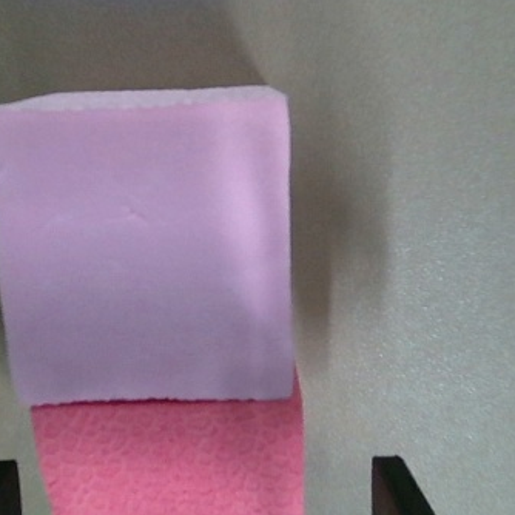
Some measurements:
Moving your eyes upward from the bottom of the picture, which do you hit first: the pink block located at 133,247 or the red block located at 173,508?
The red block

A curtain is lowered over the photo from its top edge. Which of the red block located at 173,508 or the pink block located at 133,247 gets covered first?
The pink block

